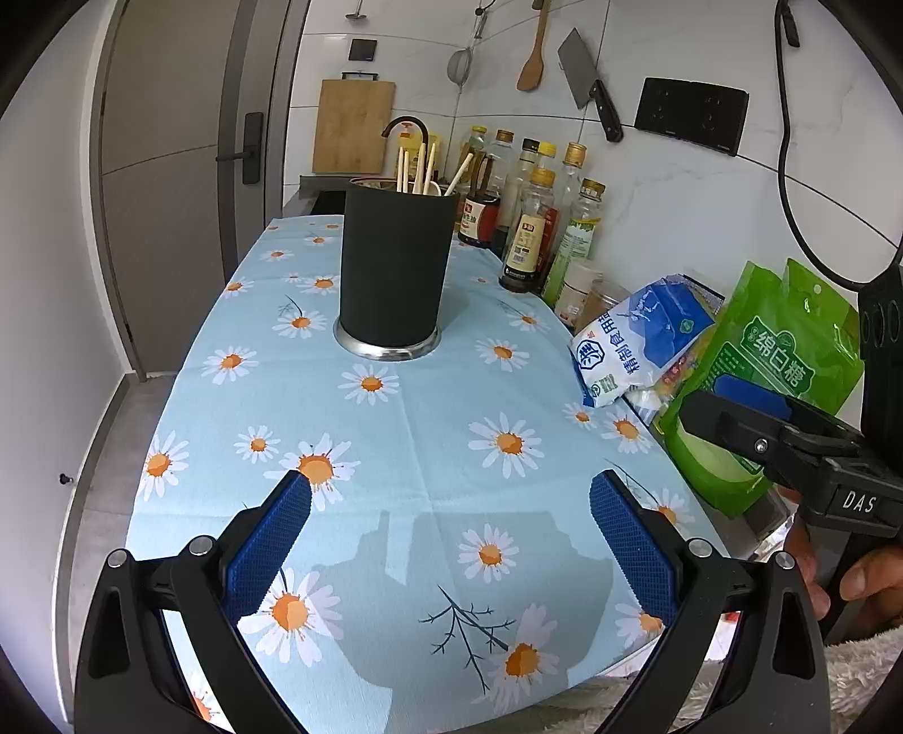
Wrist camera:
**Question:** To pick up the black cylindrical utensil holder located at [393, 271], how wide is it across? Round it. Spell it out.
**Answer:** Four inches

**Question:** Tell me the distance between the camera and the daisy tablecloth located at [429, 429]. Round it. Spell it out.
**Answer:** Eleven inches

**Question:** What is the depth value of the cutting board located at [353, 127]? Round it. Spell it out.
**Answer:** Thirty-seven inches

